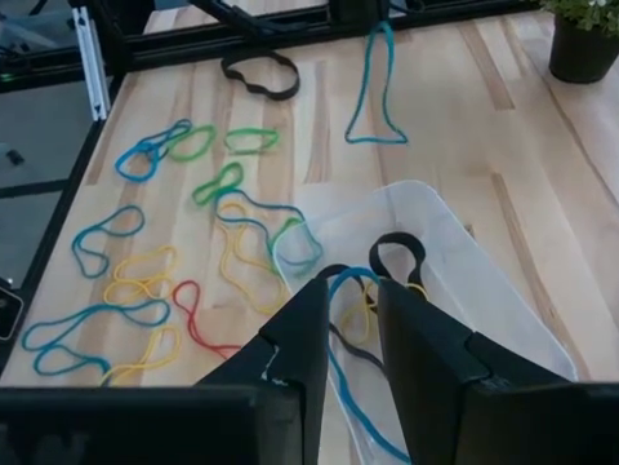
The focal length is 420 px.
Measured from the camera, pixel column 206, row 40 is 0.657 m away.
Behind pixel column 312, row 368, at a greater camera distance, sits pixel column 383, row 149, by 0.412 m.
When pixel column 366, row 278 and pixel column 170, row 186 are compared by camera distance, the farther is pixel column 170, row 186.
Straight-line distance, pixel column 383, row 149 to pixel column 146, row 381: 0.337 m.
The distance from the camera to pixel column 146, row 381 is 0.366 m.
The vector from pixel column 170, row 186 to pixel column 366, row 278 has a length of 0.265 m.
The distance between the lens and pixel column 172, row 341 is 0.384 m.
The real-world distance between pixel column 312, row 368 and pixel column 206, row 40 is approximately 0.691 m.
